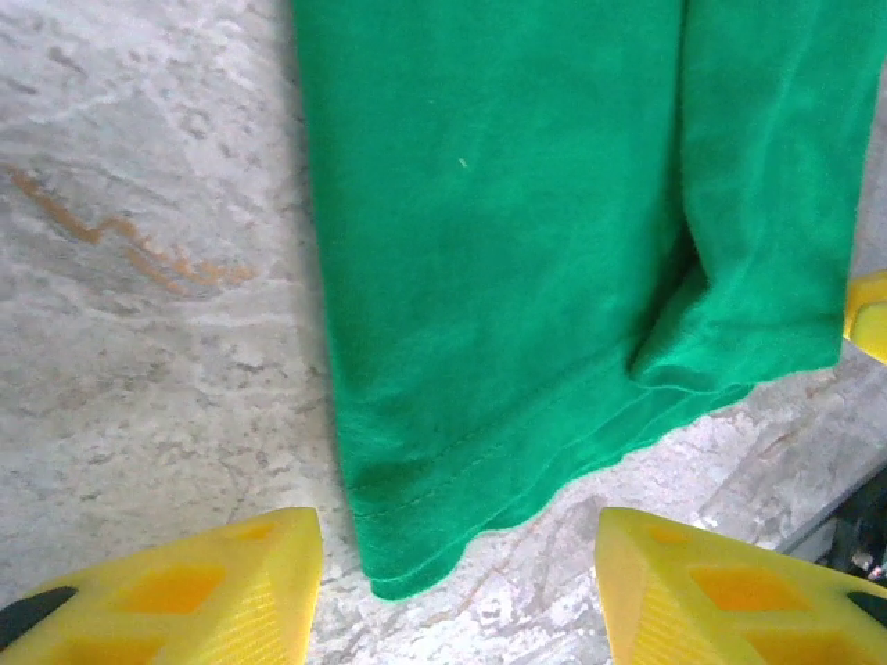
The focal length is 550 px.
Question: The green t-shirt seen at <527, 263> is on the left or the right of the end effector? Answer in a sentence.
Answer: To bring the tool in line with the green t-shirt seen at <527, 263>, nudge it right.

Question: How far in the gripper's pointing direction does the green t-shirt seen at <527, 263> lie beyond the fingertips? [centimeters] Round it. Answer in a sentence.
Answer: The approach depth from the fingertips to the green t-shirt seen at <527, 263> is about 4 centimeters.

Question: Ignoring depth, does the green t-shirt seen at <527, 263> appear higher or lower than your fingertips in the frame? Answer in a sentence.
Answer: The green t-shirt seen at <527, 263> is higher in the frame.

